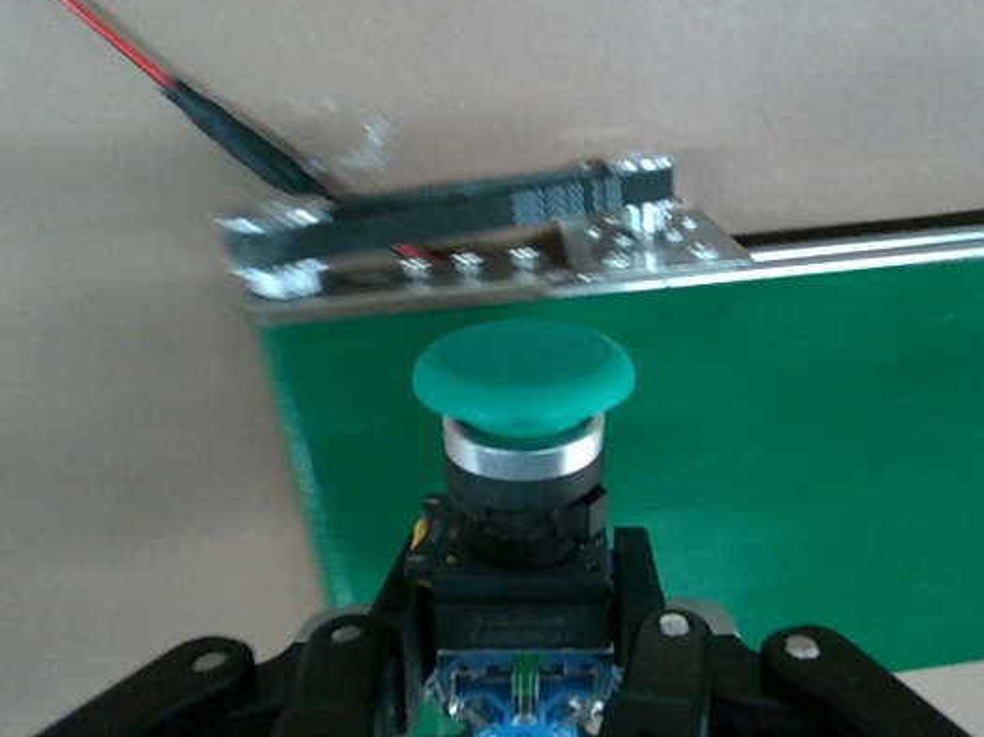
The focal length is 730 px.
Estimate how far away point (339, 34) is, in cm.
22.7
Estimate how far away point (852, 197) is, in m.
0.263
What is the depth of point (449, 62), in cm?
23.3
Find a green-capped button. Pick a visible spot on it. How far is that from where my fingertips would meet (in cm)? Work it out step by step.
Where the fingertips would meet: pixel (529, 570), depth ≈ 16.4 cm
Green-capped button: pixel (520, 380), depth ≈ 12.6 cm
Ahead = object depth - fingertip depth = 12.6 - 16.4 = -3.8 cm
Right of the fingertips ≈ 0.1 cm
Down from the fingertips ≈ -4.8 cm
Straight-line distance = √(ahead² + right² + down²) = √((-3.8)² + 0.1² + (-4.8)²) = 6.1 cm
